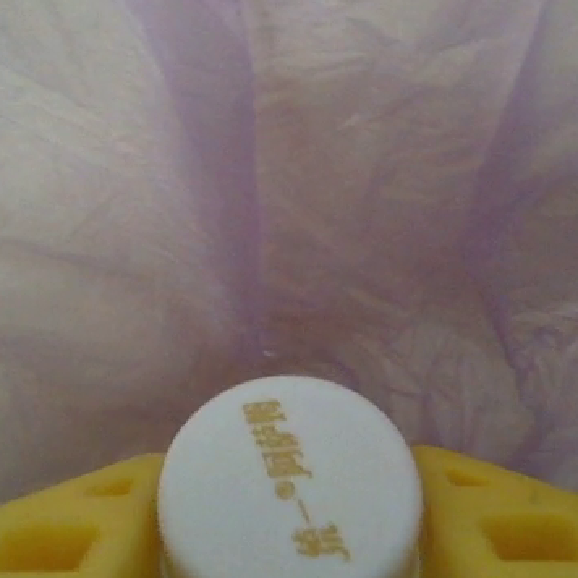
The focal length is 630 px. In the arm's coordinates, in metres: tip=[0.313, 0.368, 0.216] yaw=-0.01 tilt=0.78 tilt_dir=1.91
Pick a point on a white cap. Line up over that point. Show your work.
White cap: at (289, 489)
Spot straight below the gripper: (289, 482)
Error right in the image ≈ 0.008 m
Error up in the image ≈ 0.001 m
Image right, in the arm's axes = (cos(yaw), sin(yaw)) = (cos(-0.01), sin(-0.01)) = (1.000, -0.010)
Image up, in the arm's axes = (-sin(yaw), cos(yaw)) = (0.010, 1.000)
Move = error right × image right + error up × image up = 0.008 × (1.000, -0.010) + 0.001 × (0.010, 1.000) = (0.008, 0.001) m
New position = tip + move = (0.313, 0.368) + (0.008, 0.001) = (0.321, 0.369) m
Distance to move = √(0.008² + 0.001²) = 0.008 m
Lined up to begin with (within 0.02 m)? 0.008 < 0.02, so yes
